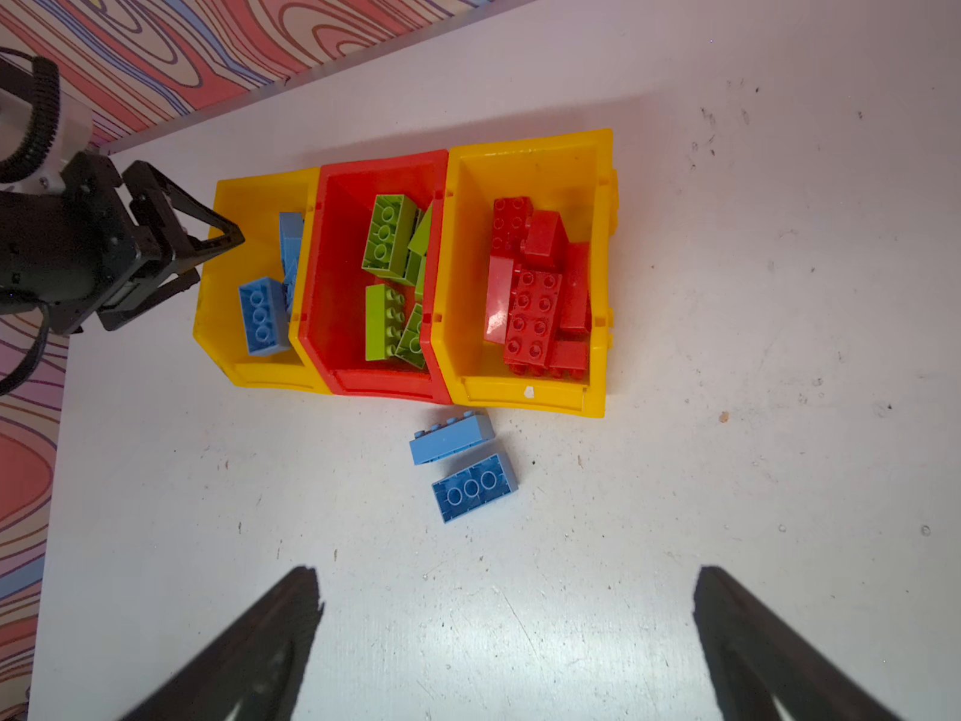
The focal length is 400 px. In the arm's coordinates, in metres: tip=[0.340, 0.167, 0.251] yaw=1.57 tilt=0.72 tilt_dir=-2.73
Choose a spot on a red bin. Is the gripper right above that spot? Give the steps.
Red bin: pixel (384, 384)
Going straight down, the gripper lands at: (598, 481)
Error right in the image: about -0.170 m
Error up in the image: about 0.075 m
Image right, in the arm's axes = (cos(yaw), sin(yaw)) = (cos(1.57), sin(1.57)) = (0.001, 1.000)
Image up, in the arm's axes = (-sin(yaw), cos(yaw)) = (-1.000, 0.001)
Move = error right * image right + error up * image up = -0.170 * (0.001, 1.000) + 0.075 * (-1.000, 0.001) = (-0.075, -0.170) m
Target = tip + move = (0.340, 0.167) + (-0.075, -0.170) = (0.265, -0.003) m
Distance to move = sqrt((-0.075)^2 + (-0.170)^2) = 0.186 m
Lined up (within 0.02 m)? 0.186 >= 0.02, so no
